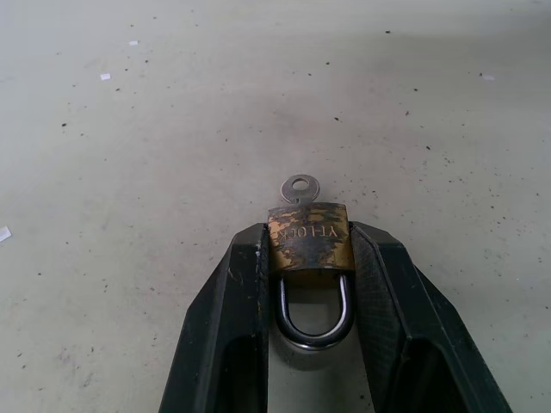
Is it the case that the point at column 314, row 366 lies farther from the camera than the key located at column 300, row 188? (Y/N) N.
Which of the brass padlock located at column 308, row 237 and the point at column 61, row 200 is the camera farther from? The point at column 61, row 200.
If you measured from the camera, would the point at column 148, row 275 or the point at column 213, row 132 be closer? The point at column 148, row 275.
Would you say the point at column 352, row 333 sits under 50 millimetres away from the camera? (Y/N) N.
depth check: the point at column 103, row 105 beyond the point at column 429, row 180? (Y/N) Y.
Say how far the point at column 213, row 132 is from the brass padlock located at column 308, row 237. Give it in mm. Around 69 millimetres.
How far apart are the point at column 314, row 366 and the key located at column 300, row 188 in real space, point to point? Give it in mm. Around 57 millimetres.
